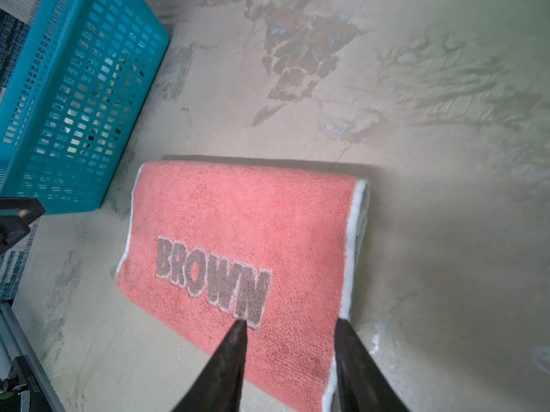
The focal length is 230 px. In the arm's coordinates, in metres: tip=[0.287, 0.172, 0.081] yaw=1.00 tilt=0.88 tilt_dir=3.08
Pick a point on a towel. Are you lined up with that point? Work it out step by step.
Towel: at (245, 238)
Going straight down, the gripper lands at: (334, 315)
Offset right in the picture ≈ -0.069 m
Offset up in the picture ≈ 0.048 m
Picture right, in the arm's axes = (cos(yaw), sin(yaw)) = (cos(1.00), sin(1.00)) = (0.540, 0.841)
Picture up, in the arm's axes = (-sin(yaw), cos(yaw)) = (-0.841, 0.540)
Move = offset right · picture right + offset up · picture up = -0.069 · (0.540, 0.841) + 0.048 · (-0.841, 0.540) = (-0.078, -0.032) m
Target = tip + move = (0.287, 0.172) + (-0.078, -0.032) = (0.209, 0.140) m
Length of the move = √((-0.078)² + (-0.032)²) = 0.084 m
Lined up (within 0.02 m)? 0.084 ≥ 0.02, so no
